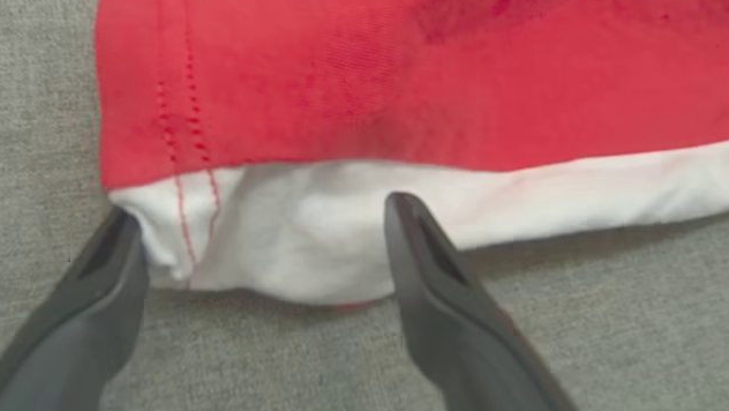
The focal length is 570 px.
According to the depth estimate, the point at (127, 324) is 0.081 meters from the camera.
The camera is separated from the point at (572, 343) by 0.154 meters.
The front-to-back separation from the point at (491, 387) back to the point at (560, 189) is 0.074 meters.
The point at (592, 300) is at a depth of 0.161 meters.
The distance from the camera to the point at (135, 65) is 0.094 meters.
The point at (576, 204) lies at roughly 0.149 meters from the camera.
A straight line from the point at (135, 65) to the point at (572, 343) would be 0.124 meters long.
